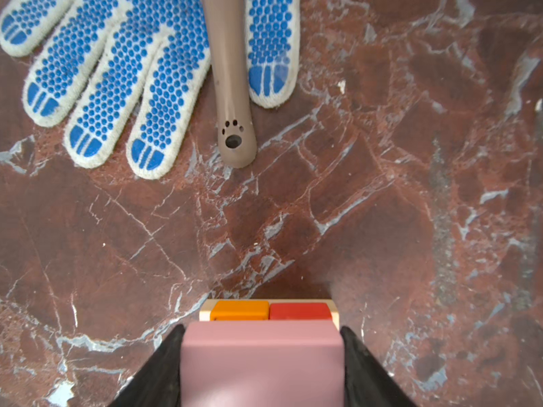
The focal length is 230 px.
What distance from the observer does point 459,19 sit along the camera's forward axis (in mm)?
128

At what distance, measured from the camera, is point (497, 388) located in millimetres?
137

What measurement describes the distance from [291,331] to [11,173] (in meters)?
0.190

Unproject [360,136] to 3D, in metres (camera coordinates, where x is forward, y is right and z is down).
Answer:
(0.132, 0.049, -0.035)

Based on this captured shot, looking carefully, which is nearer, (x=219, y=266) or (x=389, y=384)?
(x=389, y=384)

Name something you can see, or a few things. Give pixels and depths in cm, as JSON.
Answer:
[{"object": "brown plastic handle", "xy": [233, 105], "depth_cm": 12.1}, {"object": "pink block", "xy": [263, 366], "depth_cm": 8.3}]

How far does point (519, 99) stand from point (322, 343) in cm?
15.6

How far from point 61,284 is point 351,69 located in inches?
8.41

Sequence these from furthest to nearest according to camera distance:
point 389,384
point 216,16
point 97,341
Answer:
point 97,341 > point 216,16 > point 389,384

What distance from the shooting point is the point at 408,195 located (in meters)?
0.133

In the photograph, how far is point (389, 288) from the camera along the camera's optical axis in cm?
13.6

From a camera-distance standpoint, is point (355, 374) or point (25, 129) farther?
point (25, 129)

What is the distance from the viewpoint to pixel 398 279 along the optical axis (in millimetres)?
135

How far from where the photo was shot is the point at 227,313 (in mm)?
110

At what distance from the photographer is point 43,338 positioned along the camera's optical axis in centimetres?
14.2

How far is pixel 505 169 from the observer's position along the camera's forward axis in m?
0.131

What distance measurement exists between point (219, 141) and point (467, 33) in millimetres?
142

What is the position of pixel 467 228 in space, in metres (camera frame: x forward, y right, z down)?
(0.133, 0.108, 0.013)
